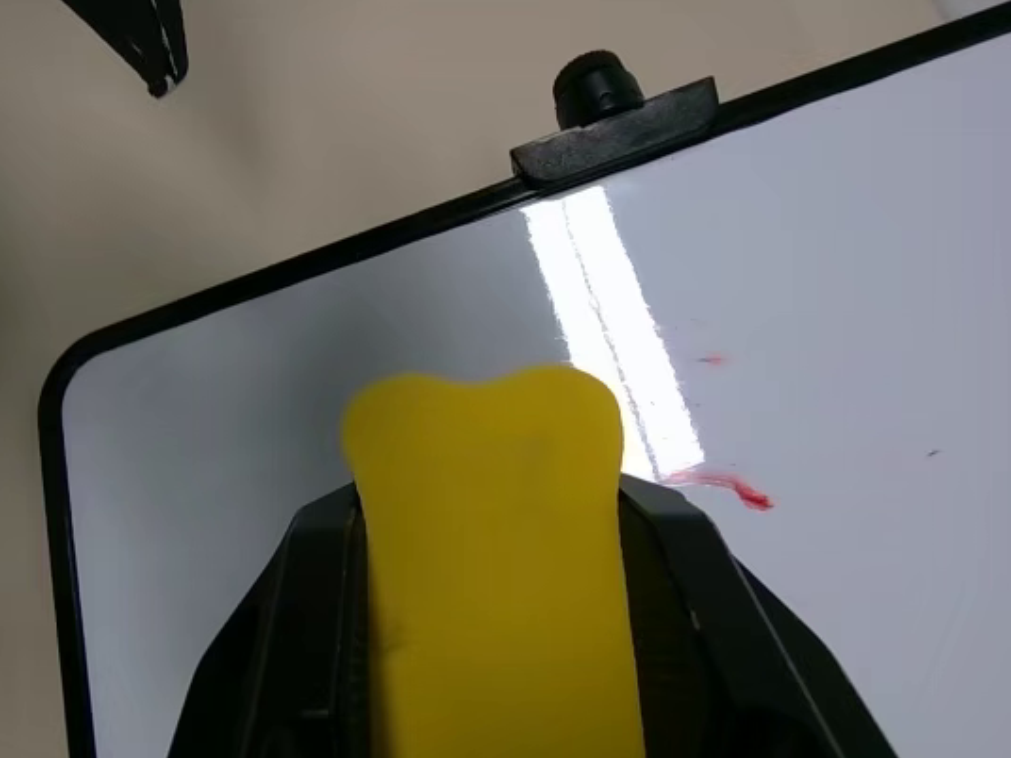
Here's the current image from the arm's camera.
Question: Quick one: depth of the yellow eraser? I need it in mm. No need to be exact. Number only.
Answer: 84

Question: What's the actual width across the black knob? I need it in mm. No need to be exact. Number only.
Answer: 13

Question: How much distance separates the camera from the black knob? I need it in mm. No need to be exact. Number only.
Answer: 119

